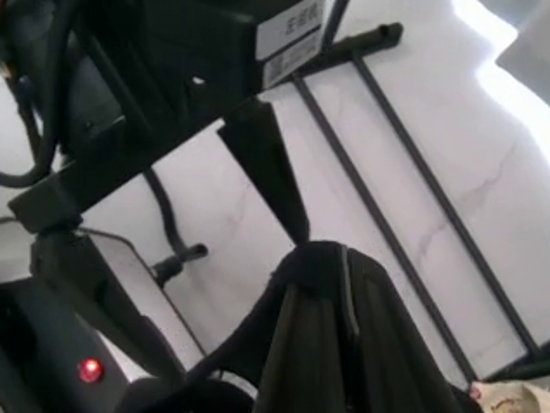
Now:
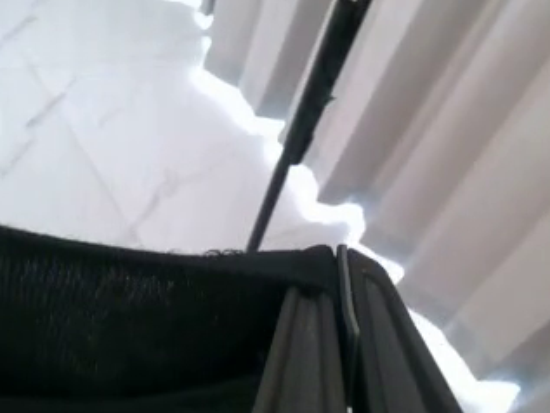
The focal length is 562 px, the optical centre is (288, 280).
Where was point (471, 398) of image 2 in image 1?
out of view
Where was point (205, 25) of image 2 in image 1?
out of view
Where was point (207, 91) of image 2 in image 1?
out of view
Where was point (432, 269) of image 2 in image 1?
out of view
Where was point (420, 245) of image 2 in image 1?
[545, 1]
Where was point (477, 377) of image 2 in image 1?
out of view
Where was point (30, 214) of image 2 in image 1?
out of view
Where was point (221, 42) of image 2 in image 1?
out of view
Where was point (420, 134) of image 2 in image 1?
out of view
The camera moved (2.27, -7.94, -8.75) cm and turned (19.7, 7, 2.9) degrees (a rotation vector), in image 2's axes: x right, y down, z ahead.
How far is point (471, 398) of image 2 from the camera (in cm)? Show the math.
In image 1: out of view, so can't triangulate
Depth by eye ≈ 131.6 cm
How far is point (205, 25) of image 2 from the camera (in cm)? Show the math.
In image 1: out of view, so can't triangulate
Depth by eye ≈ 190.1 cm
